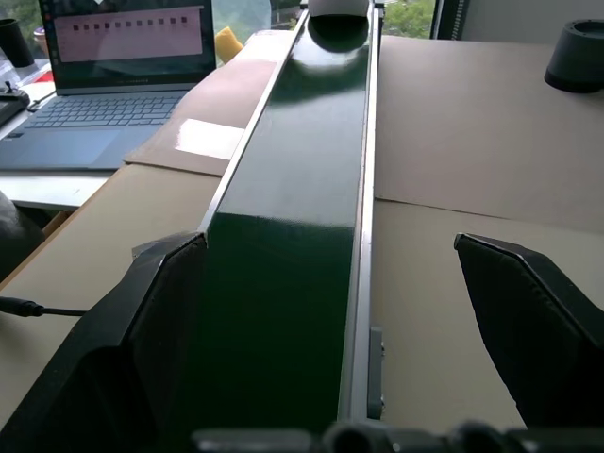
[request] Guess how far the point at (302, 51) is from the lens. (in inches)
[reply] 13.8 inches.
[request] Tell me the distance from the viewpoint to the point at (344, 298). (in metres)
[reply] 0.165 metres.
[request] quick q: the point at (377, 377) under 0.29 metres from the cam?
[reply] Yes.
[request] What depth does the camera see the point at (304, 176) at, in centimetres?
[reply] 22.5 centimetres.
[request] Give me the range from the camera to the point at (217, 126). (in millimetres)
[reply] 388 millimetres.
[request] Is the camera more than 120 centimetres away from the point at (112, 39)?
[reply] No.
